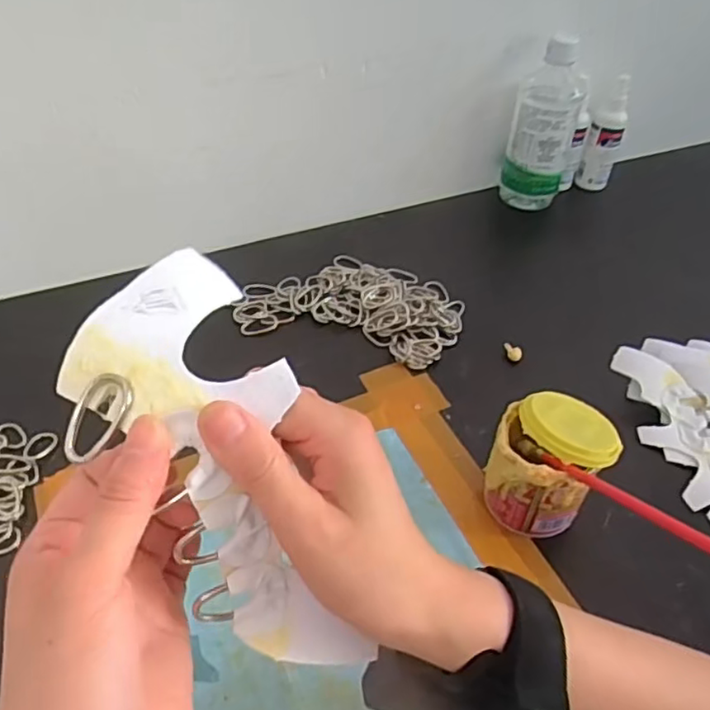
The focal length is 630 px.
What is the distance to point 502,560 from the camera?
1.374 ft

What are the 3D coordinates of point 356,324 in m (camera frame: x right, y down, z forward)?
(0.001, -0.028, 0.579)

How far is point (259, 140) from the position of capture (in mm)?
609

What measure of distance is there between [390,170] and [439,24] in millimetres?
146

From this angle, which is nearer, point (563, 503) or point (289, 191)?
point (563, 503)

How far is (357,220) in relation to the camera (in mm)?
702

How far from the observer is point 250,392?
232mm

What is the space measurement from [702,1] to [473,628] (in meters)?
0.827

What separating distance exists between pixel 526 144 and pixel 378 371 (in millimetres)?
321

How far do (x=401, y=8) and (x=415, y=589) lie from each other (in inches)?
21.36

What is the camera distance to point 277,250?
654 mm

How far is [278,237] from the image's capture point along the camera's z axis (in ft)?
2.198

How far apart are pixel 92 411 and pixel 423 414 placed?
31.7 cm

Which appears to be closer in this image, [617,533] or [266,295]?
[617,533]

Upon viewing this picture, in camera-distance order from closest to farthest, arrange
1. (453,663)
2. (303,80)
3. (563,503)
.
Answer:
(453,663) → (563,503) → (303,80)

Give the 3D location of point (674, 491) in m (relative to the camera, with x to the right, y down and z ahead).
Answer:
(0.233, 0.100, 0.460)

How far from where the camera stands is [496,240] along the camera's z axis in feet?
2.290

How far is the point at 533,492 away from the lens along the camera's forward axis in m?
0.399

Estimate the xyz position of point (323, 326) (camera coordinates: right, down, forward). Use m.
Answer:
(-0.029, -0.026, 0.580)

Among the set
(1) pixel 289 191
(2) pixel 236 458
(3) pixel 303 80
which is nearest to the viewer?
(2) pixel 236 458

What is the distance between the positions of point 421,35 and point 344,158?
13.7 cm

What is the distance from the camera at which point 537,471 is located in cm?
38.3

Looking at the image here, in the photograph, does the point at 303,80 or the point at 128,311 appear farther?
the point at 303,80
